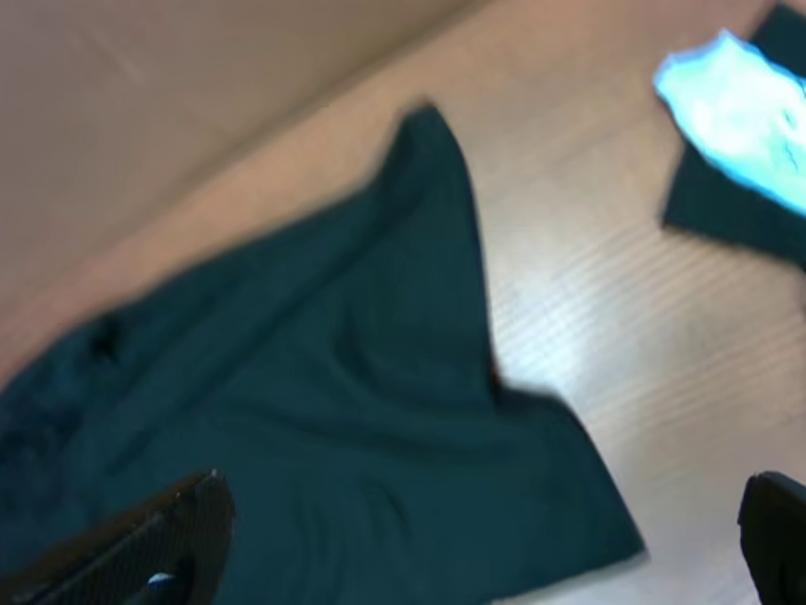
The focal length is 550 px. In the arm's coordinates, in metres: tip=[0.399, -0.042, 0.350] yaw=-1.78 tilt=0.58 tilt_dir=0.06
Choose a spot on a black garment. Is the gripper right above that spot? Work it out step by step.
Black garment: pixel (291, 372)
Spot straight below the gripper: (562, 399)
Gap right in the picture ≈ -0.245 m
Gap up in the picture ≈ 0.019 m
Picture right, in the arm's axes = (cos(yaw), sin(yaw)) = (cos(-1.78), sin(-1.78)) = (-0.208, -0.978)
Picture up, in the arm's axes = (-sin(yaw), cos(yaw)) = (0.978, -0.208)
Move = gap right · picture right + gap up · picture up = -0.245 · (-0.208, -0.978) + 0.019 · (0.978, -0.208) = (0.070, 0.236) m
New position = tip + move = (0.399, -0.042) + (0.070, 0.236) = (0.469, 0.194) m
Length of the move = √(0.070² + 0.236²) = 0.246 m
Lined up (within 0.02 m)? 0.246 ≥ 0.02, so no
